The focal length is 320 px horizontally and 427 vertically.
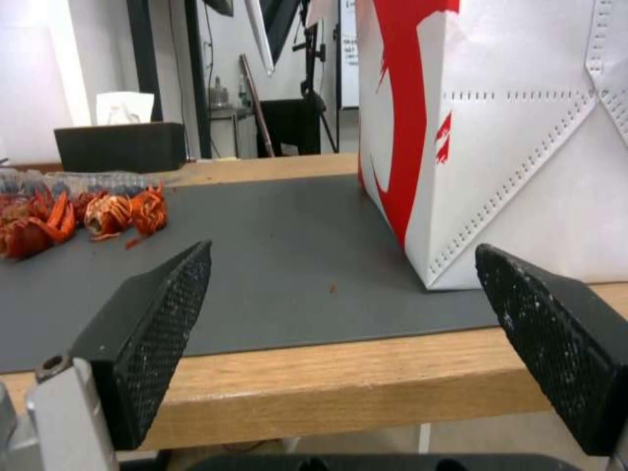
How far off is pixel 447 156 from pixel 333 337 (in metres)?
0.106

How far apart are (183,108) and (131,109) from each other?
50.7 centimetres

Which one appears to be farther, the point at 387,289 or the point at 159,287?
the point at 387,289

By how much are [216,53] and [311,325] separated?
2.698m

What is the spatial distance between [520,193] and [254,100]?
2552 mm

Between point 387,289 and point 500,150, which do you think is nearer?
point 500,150

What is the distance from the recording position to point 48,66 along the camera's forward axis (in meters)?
0.669

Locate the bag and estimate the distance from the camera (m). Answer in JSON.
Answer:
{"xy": [517, 131], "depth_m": 0.183}

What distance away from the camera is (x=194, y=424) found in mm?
149

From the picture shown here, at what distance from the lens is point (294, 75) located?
8.680ft

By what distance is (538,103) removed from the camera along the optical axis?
0.179 m

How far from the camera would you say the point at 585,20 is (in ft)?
0.553

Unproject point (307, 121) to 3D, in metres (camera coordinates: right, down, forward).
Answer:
(-0.067, -0.655, 2.408)

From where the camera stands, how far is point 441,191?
0.194 meters

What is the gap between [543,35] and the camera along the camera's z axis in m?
0.171

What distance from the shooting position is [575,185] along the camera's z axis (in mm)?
191

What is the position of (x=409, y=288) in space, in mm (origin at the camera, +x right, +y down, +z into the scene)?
(66, 28, 221)

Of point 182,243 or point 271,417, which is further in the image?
point 182,243
